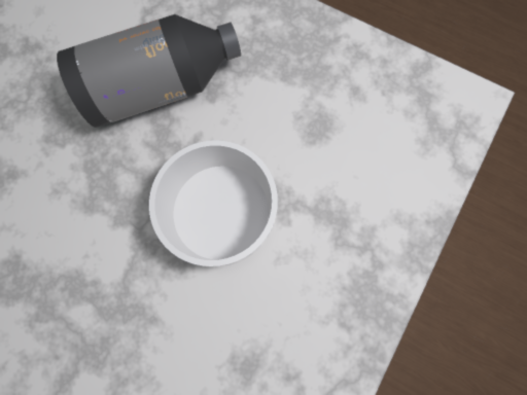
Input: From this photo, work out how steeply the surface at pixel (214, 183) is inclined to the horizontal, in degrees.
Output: About 0 deg
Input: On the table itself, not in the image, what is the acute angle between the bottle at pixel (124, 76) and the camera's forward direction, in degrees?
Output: About 74 deg
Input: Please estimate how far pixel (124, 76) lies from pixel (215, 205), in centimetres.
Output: About 13 centimeters
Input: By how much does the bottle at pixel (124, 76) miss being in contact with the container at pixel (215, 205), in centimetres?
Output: About 6 centimeters
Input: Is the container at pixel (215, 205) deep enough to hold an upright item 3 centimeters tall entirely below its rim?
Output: Yes
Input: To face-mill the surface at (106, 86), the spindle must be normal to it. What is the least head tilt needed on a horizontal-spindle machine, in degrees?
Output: About 48 deg
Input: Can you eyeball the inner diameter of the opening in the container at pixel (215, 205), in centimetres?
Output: About 9 centimeters
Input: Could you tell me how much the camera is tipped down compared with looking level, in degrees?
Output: About 77 deg
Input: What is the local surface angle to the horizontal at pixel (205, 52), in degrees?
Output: About 53 deg
